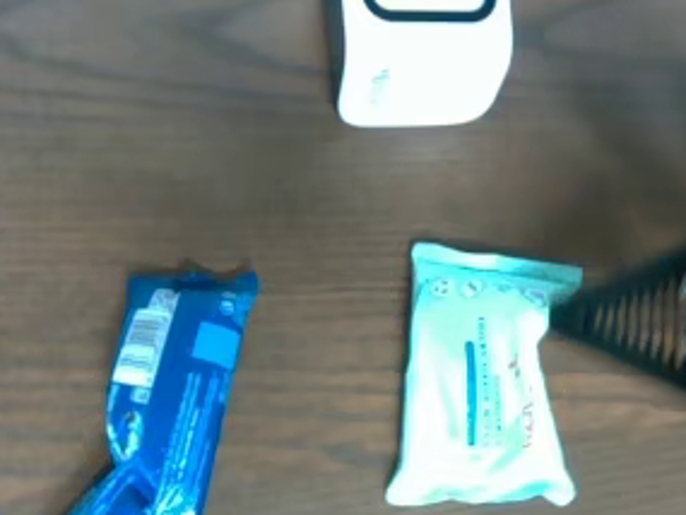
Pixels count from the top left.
Q: How far does point (210, 174) lie from the point of view of this shot? (Unit: cm)
A: 41.2 centimetres
Q: Q: distance between point (528, 508) and point (321, 104)? (Unit: cm)
A: 24.1 centimetres
Q: Please verify whether the lens is less than 20 centimetres from point (494, 229). (yes/no)
A: no
Q: i need the depth for point (528, 508)
(Unit: cm)
A: 37.3 centimetres
Q: Looking at this photo, what's the depth of point (655, 492)? (Unit: cm)
A: 38.7 centimetres
Q: Which is farther away in this picture, point (80, 302) or point (321, 104)?
A: point (321, 104)
Q: Work out how far point (347, 405) is from the camera's viewpoint. (Unit: cm)
A: 37.8 centimetres
